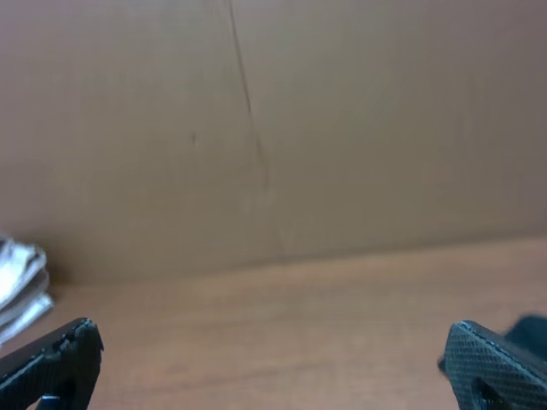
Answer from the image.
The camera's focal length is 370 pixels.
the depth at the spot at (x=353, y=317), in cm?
48 cm
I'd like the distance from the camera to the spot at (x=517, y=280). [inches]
19 in
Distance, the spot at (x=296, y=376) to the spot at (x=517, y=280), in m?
0.32 m
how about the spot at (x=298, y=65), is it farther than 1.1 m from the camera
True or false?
False
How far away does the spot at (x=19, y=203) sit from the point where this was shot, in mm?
691 mm
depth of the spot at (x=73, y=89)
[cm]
60 cm
